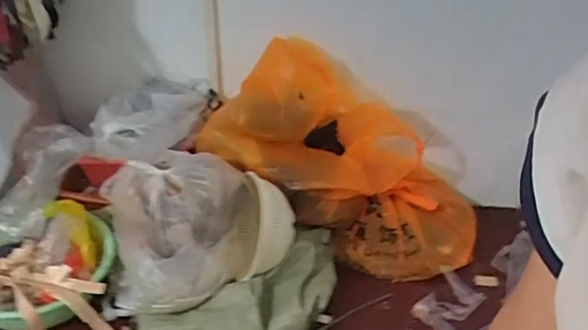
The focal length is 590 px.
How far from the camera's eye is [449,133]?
1.419 meters

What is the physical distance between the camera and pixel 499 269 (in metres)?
1.318

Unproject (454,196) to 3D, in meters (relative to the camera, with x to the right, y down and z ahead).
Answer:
(0.396, 0.078, 1.454)

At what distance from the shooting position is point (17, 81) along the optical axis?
129.6cm

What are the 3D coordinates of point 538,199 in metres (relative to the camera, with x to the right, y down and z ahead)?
(0.124, 0.018, 0.297)

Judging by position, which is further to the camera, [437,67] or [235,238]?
[437,67]

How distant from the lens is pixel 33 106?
133.5 cm

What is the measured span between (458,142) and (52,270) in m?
0.957

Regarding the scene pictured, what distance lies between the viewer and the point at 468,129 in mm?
1415

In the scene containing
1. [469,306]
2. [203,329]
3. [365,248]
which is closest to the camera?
[203,329]

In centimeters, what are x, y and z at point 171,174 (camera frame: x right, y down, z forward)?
(-24.3, 2.0, 116.8)

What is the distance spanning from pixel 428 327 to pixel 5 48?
1050mm

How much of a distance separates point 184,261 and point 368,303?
0.400 m

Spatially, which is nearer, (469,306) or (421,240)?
(469,306)

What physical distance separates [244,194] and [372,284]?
353 millimetres

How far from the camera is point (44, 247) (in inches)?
49.31

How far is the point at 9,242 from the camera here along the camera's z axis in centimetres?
123.6

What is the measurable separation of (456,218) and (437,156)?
0.158m

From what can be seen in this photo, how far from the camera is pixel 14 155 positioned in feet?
4.350

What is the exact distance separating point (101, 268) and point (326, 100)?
0.605 metres

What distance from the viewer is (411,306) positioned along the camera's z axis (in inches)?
48.59

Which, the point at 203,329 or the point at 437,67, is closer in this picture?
the point at 203,329

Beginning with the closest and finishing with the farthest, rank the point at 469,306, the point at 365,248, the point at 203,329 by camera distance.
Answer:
the point at 203,329, the point at 469,306, the point at 365,248
